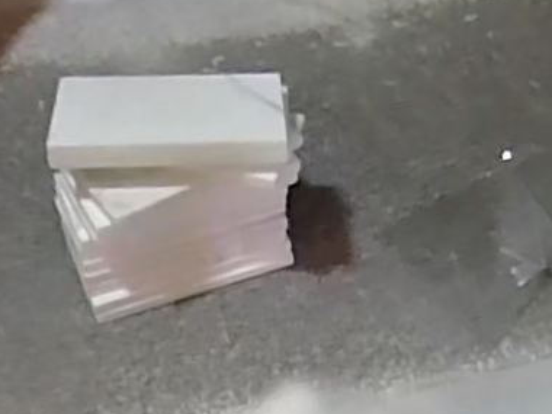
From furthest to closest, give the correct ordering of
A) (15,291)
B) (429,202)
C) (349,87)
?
(349,87) > (429,202) > (15,291)

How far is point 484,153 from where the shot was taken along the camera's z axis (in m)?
0.79

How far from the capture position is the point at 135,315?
64.6 cm

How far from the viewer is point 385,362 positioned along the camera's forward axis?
611 mm

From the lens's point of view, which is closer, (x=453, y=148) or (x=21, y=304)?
(x=21, y=304)

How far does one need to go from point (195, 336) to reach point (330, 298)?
0.10 meters

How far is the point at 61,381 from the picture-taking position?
0.60m

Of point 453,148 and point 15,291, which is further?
point 453,148

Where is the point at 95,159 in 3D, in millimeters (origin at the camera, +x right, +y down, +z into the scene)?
(-116, -31, 583)

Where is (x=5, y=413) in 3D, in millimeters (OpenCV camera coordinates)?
(-172, 132, 583)

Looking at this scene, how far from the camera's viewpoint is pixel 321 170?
2.514 feet

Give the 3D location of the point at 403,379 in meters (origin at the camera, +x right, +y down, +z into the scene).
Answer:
(0.087, 0.119, 0.602)

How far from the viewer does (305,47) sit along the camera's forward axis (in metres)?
0.92

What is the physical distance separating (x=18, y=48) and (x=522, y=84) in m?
0.51

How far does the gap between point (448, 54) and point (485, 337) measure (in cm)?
37.9

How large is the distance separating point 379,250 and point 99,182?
221mm

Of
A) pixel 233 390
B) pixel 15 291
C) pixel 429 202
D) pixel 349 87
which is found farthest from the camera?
pixel 349 87

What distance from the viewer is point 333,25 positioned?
0.95m

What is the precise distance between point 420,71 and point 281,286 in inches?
12.86

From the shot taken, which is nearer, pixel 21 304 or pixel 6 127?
pixel 21 304

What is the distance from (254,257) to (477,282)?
0.17 meters

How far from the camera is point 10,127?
2.650 feet

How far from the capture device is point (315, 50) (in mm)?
910
